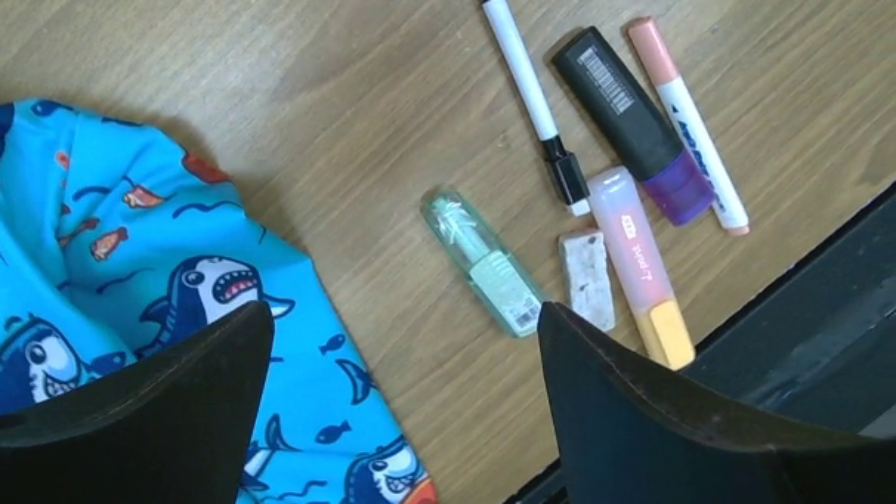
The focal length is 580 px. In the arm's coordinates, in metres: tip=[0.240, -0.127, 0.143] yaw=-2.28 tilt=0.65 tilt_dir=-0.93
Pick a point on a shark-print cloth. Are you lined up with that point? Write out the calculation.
Shark-print cloth: at (104, 244)
Going straight down, the gripper lands at: (370, 213)
Gap right in the image: about -0.106 m
Gap up in the image: about -0.001 m
Image right, in the arm's axes = (cos(yaw), sin(yaw)) = (cos(-2.28), sin(-2.28)) = (-0.651, -0.759)
Image up, in the arm's axes = (-sin(yaw), cos(yaw)) = (0.759, -0.651)
Move = gap right * image right + gap up * image up = -0.106 * (-0.651, -0.759) + (-0.001) * (0.759, -0.651) = (0.068, 0.081) m
New position = tip + move = (0.240, -0.127) + (0.068, 0.081) = (0.308, -0.046) m
Length of the move = sqrt(0.068^2 + 0.081^2) = 0.106 m
Lined up (within 0.02 m)? 0.106 >= 0.02, so no
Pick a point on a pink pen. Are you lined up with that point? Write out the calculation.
Pink pen: at (617, 204)
Going straight down, the gripper lands at: (370, 213)
Gap right in the image: about 0.118 m
Gap up in the image: about 0.002 m
Image right, in the arm's axes = (cos(yaw), sin(yaw)) = (cos(-2.28), sin(-2.28)) = (-0.651, -0.759)
Image up, in the arm's axes = (-sin(yaw), cos(yaw)) = (0.759, -0.651)
Move = gap right * image right + gap up * image up = 0.118 * (-0.651, -0.759) + 0.002 * (0.759, -0.651) = (-0.075, -0.091) m
New position = tip + move = (0.240, -0.127) + (-0.075, -0.091) = (0.165, -0.218) m
Length of the move = sqrt((-0.075)^2 + (-0.091)^2) = 0.118 m
Lined up (within 0.02 m)? 0.118 >= 0.02, so no
